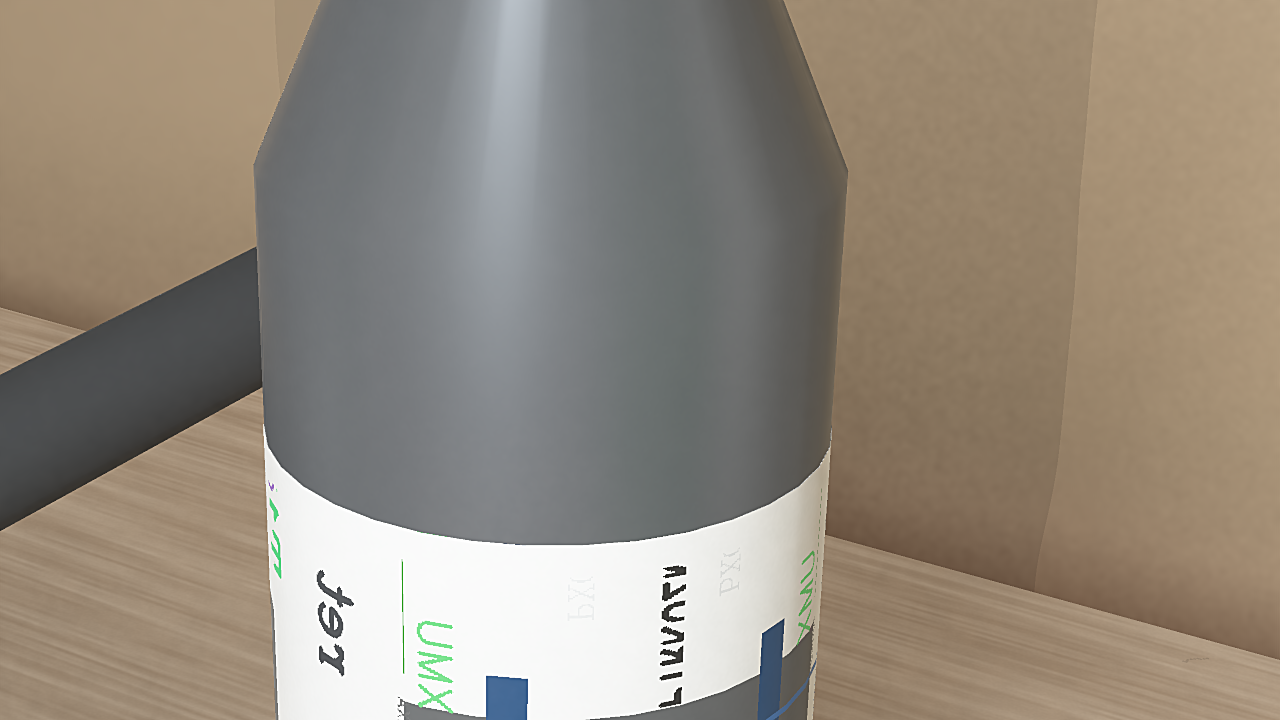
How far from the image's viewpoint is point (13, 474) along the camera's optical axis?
1.114 ft

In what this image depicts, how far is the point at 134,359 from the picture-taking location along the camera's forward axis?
0.35 m

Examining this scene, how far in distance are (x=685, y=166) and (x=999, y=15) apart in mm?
368

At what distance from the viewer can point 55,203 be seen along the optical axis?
811 millimetres

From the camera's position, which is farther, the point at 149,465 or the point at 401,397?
the point at 149,465

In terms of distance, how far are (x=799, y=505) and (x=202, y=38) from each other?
0.51 metres

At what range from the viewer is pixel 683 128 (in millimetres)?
254

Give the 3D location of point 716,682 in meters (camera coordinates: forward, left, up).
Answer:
(0.279, -0.010, -0.041)

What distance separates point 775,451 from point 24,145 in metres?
0.59

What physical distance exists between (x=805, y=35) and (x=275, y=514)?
37.7cm

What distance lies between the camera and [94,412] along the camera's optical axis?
0.35 metres

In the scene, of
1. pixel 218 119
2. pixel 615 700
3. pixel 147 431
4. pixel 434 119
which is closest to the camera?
pixel 434 119

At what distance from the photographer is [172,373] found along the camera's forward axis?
1.171ft

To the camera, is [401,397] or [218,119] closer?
[401,397]

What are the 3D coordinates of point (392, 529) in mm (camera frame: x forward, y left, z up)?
(268, 30, -21)

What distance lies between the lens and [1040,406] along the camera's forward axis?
0.64m

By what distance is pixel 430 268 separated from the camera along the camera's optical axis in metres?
0.25

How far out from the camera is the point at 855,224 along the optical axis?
64.6 centimetres

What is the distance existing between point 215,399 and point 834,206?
134 mm

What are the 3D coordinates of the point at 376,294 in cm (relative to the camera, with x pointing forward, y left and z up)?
(25.7, 3.1, 0.8)

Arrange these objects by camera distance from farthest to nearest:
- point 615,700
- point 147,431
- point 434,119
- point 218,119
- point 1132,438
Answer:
1. point 218,119
2. point 1132,438
3. point 147,431
4. point 615,700
5. point 434,119

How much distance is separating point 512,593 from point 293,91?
6.7 cm

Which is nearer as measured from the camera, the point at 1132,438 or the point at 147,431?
the point at 147,431
